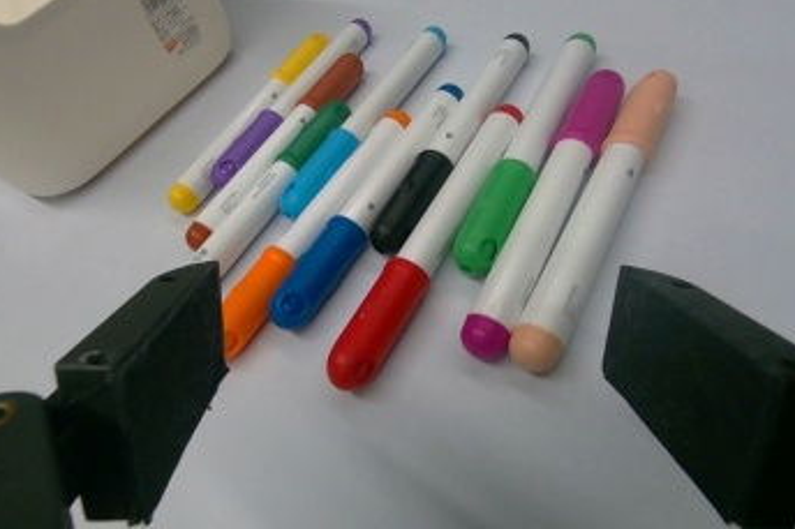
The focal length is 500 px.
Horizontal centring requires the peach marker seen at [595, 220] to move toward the left.
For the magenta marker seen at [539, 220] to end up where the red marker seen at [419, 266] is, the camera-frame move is 42 mm left, 16 mm down and 1 mm forward.
